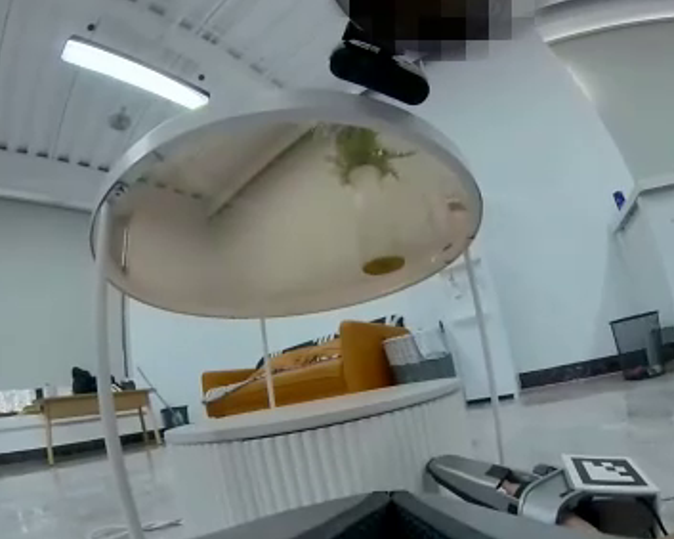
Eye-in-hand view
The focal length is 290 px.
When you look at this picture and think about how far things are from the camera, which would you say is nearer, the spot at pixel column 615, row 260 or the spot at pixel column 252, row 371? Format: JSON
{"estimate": "spot at pixel column 615, row 260"}
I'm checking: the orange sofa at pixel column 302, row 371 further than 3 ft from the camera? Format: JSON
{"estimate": true}
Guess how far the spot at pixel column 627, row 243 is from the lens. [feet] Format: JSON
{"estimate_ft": 3.5}
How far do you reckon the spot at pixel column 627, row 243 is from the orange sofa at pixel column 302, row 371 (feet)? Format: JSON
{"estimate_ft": 6.0}
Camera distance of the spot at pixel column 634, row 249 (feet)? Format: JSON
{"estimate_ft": 3.3}
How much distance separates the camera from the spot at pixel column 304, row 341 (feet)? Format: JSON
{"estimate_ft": 7.2}
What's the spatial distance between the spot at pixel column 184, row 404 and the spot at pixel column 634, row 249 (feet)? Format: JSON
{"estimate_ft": 10.8}
